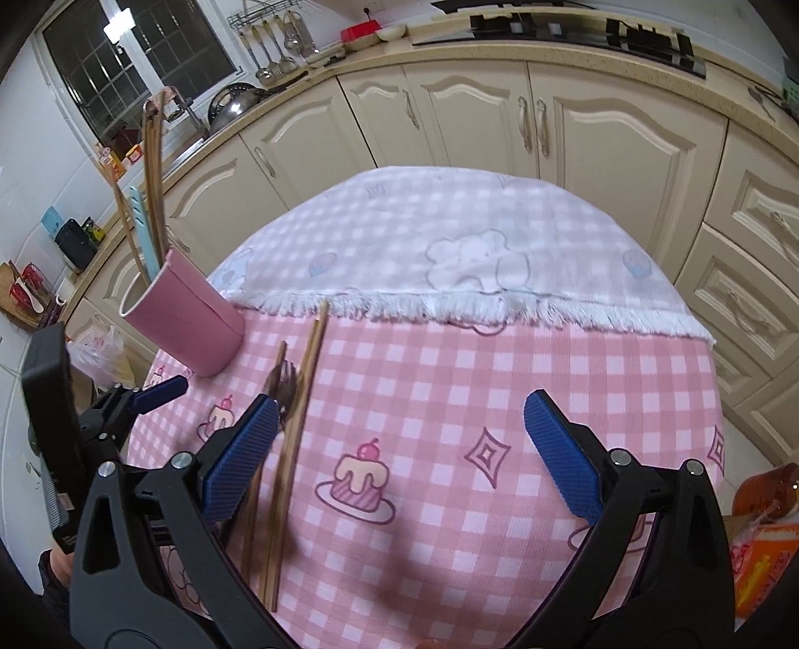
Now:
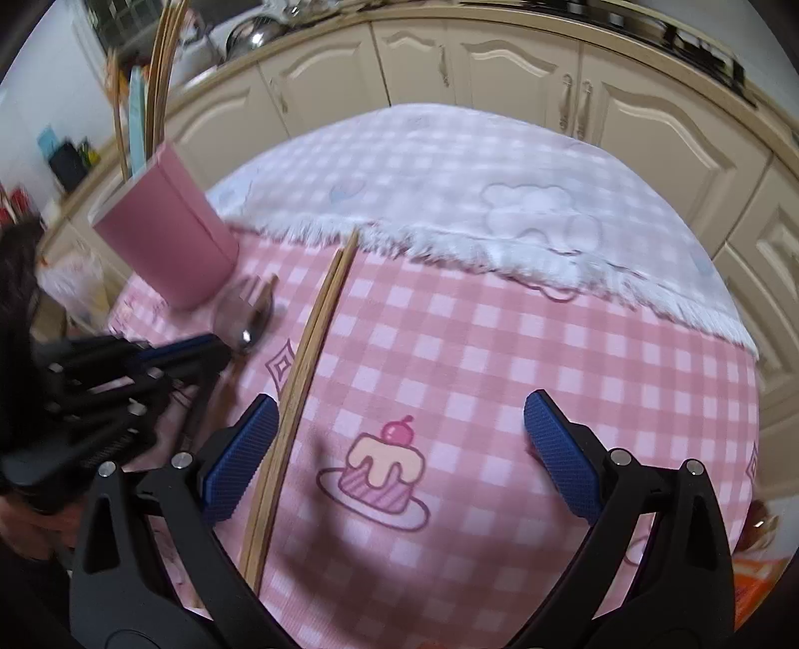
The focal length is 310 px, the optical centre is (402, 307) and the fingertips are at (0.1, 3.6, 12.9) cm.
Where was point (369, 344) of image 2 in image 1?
[344, 389]
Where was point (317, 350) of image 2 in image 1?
[306, 397]
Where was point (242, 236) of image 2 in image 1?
[246, 312]
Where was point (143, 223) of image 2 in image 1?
[164, 313]
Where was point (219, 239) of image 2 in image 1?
[227, 319]
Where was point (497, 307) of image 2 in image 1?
[437, 348]
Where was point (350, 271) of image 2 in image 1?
[325, 335]
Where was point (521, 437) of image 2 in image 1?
[460, 447]
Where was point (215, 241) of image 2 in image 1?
[224, 320]
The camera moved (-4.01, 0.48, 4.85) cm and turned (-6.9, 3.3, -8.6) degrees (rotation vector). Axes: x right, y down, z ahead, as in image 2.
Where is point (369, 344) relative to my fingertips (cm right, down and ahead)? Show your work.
Same point in image 1: (344, 389)
Lens distortion: small
With the camera's turn undone = (344, 389) rotated by (6.9, -3.3, 8.6) degrees = (318, 340)
Parallax in x = 318 − 369 = -51 px
Pixels from centre = 318 − 402 = -84 px
Depth = (focal length × move right − pixels from centre × move ahead) / parallax = (310 × (-4.01) − (-84) × 4.85) / (-51) = (-1243.1 − (-407.4)) / (-51) = -835.7 / (-51) = 16.4 cm
Right of the camera = (x − centre x) × depth / focal length = (369 − 402) × 16.4 / 310 = -1.7 cm
Down from the camera = (y − centre y) × depth / focal length = (344 − 307) × 16.4 / 310 = 2.0 cm
From the fingertips = (right, down, depth) − fingertips = (-1.7, 2.0, 16.4) − (0.1, 3.6, 12.9) = (-1.8, -1.6, 3.5) cm
Between the fingers? no
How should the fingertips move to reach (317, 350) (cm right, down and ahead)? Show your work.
Same point in image 1: (306, 397)
Lens distortion: too large to triangulate
Depth ≈ 16.1 cm
Right of the camera = (x − centre x) × depth / focal length = (317 − 402) × 16.1 / 310 = -4.4 cm
Down from the camera = (y − centre y) × depth / focal length = (350 − 307) × 16.1 / 310 = 2.2 cm
From the fingertips = (right, down, depth) − fingertips = (-4.4, 2.2, 16.1) − (0.1, 3.6, 12.9) = (-4.5, -1.4, 3.2) cm
Between the fingers? no
